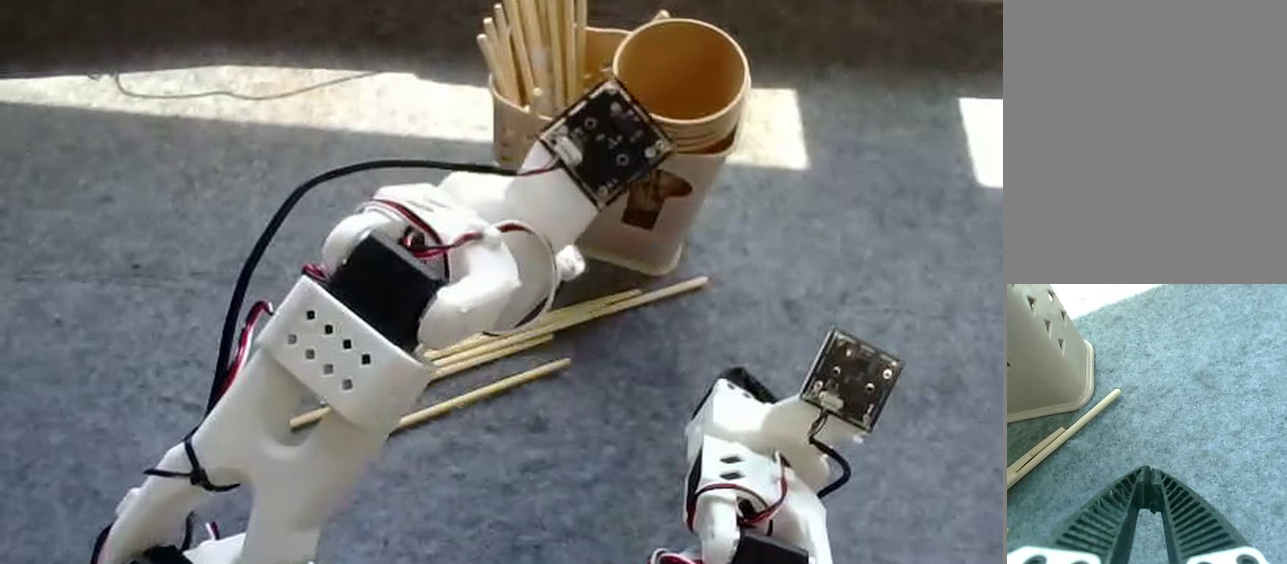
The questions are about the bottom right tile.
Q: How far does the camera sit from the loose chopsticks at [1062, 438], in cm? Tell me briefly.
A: Relative to the camera, the loose chopsticks at [1062, 438] sits at a depth of 19.8 cm.
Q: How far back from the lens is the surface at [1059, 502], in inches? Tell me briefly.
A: From the viewpoint of this photo, the surface at [1059, 502] is 7.1 in away.
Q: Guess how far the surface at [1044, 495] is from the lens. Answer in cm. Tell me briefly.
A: From the viewpoint of this photo, the surface at [1044, 495] is 18.6 cm away.
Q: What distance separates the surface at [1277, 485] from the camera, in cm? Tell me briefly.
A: The surface at [1277, 485] lies at roughly 15.5 cm from the camera.
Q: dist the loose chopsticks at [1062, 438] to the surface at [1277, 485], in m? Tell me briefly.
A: As the crow flies, the loose chopsticks at [1062, 438] to the surface at [1277, 485] is 0.149 m.
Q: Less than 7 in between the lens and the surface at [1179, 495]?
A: yes
